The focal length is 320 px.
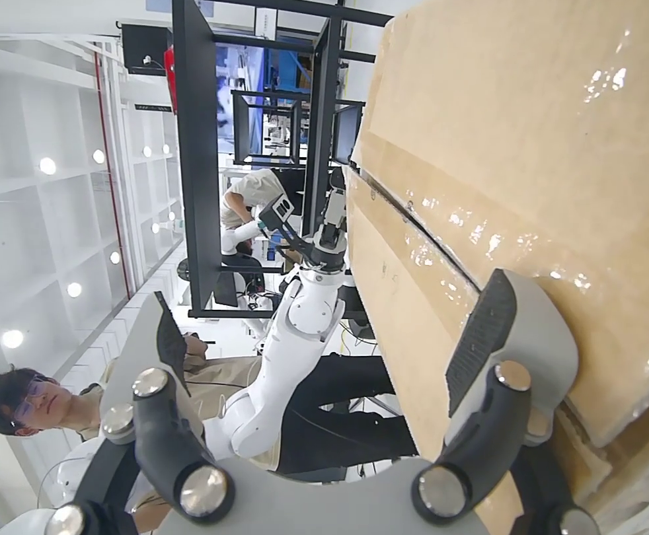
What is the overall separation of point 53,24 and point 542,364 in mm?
4392

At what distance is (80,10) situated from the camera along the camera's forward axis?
109.07 inches

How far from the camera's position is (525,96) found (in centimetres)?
9.6

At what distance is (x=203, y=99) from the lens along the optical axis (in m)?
0.856

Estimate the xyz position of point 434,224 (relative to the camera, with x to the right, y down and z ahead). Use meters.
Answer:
(0.054, -0.019, 0.156)

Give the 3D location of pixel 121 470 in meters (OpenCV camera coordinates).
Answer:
(-0.044, 0.044, 0.069)

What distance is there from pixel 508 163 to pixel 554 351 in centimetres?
6.6

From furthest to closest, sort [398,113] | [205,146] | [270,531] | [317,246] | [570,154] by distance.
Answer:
1. [205,146]
2. [317,246]
3. [398,113]
4. [570,154]
5. [270,531]

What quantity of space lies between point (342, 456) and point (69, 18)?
418.3 cm

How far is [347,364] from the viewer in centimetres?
101.4

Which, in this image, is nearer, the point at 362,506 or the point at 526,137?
the point at 362,506

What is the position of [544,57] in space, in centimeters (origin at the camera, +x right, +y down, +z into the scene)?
(6.5, -6.2, 8.7)

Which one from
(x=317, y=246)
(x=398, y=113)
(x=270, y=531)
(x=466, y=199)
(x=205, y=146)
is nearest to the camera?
(x=270, y=531)

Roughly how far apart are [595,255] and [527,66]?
0.065m

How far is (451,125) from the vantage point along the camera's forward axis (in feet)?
0.463

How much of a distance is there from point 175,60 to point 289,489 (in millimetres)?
859

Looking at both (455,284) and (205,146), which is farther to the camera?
(205,146)

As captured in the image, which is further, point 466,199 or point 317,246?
point 317,246

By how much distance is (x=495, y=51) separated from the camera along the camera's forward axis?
0.361 feet

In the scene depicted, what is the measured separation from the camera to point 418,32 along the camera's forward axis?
176mm

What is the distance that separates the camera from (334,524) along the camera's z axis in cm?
5.8

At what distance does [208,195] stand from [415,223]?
33.74 inches

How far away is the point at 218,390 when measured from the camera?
851mm
